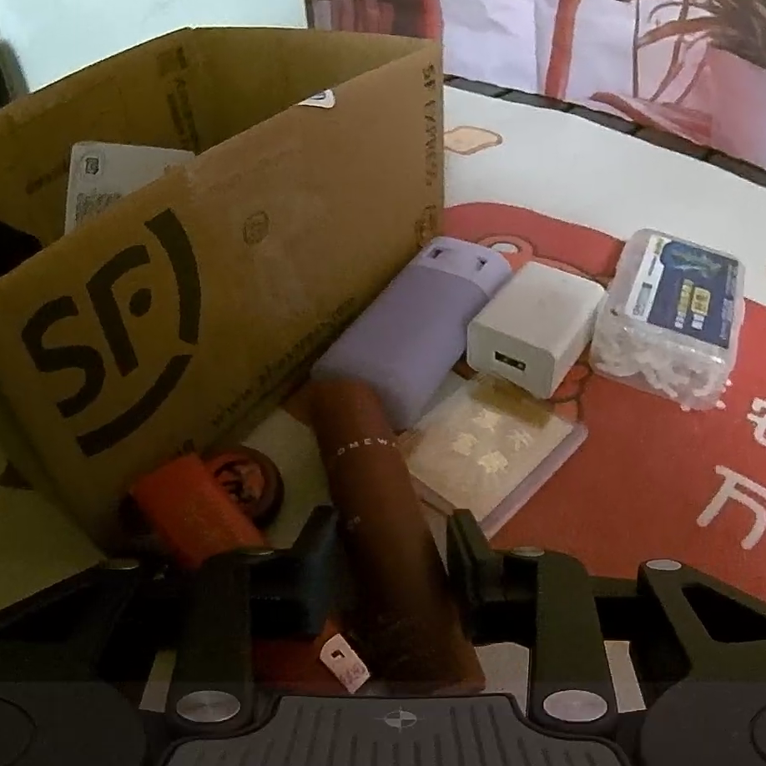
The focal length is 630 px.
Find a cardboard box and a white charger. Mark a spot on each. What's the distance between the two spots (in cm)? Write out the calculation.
Cardboard box: at (155, 326), depth ≈ 15.2 cm
White charger: at (531, 334), depth ≈ 21.2 cm
Difference across the image ≈ 10.8 cm
Depth difference = 21.2 - 15.2 = 6.0 cm
Distance = sqrt(difference across the image^2 + depth difference^2) = sqrt(10.8^2 + 6.0^2) = 12.4 cm
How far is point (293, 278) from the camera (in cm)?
19.7
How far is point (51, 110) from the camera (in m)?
0.235
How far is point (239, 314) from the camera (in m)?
0.180
